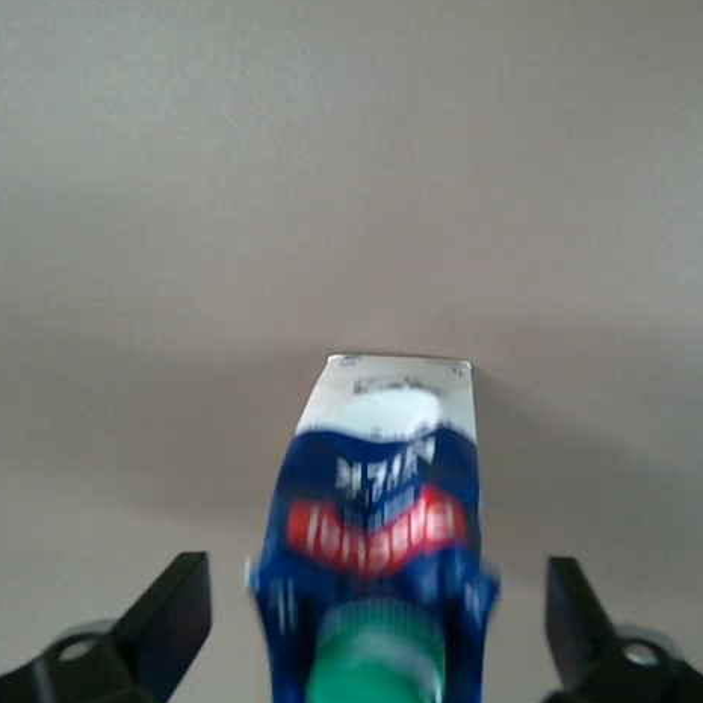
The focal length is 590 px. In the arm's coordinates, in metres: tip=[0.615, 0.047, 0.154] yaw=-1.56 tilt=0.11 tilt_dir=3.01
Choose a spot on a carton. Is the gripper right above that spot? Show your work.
Carton: pixel (387, 493)
Going straight down, the gripper lands at: (384, 572)
Gap right in the image ≈ 0.001 m
Gap up in the image ≈ 0.021 m
Image right, in the arm's axes = (cos(yaw), sin(yaw)) = (cos(-1.56), sin(-1.56)) = (0.011, -1.000)
Image up, in the arm's axes = (-sin(yaw), cos(yaw)) = (1.000, 0.011)
Move = gap right * image right + gap up * image up = 0.001 * (0.011, -1.000) + 0.021 * (1.000, 0.011) = (0.021, -0.001) m
Goal = tip + move = (0.615, 0.047) + (0.021, -0.001) = (0.636, 0.046) m
Length of the move = sqrt(0.021^2 + (-0.001)^2) = 0.021 m
Lined up (within 0.02 m)? 0.021 >= 0.02, so no
